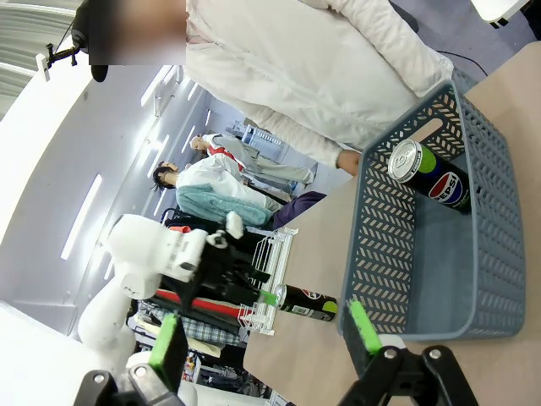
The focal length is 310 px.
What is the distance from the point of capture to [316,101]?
63.0 centimetres

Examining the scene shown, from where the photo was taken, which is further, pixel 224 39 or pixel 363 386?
pixel 224 39

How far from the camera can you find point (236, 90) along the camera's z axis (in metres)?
0.662

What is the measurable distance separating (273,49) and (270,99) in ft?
0.389

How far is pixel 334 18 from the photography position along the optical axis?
526 millimetres

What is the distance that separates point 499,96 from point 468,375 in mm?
446

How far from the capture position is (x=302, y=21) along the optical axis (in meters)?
0.525

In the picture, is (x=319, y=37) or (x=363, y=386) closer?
(x=363, y=386)

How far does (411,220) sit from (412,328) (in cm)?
19.2

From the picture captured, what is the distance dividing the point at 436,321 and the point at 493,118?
348mm

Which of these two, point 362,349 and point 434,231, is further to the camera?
point 434,231

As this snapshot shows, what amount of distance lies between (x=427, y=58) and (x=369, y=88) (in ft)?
0.465

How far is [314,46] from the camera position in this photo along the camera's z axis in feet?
1.807

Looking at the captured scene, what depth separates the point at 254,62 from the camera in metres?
0.594

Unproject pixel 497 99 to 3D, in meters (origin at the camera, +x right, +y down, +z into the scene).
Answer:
(0.397, -0.194, 0.396)

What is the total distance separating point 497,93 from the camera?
0.399 m

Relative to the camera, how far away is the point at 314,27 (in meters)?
0.529

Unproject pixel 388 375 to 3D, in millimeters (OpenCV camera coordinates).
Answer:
(40, 53, 85)

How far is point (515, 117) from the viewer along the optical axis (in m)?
0.358

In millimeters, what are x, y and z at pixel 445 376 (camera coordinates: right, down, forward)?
(58, 53, 78)

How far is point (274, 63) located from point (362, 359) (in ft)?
1.977
